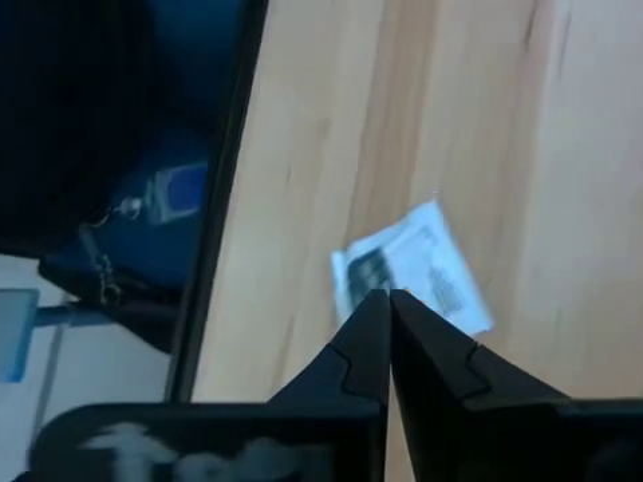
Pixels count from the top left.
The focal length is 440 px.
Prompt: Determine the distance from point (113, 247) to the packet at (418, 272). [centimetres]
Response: 42.7 centimetres

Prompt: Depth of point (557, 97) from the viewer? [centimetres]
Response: 14.2 centimetres

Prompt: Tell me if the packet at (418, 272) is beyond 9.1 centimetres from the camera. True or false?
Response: true

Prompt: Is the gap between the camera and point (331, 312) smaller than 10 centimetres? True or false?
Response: false

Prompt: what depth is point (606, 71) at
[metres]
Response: 0.134 metres

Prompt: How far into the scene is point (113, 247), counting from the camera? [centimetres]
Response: 49.6 centimetres

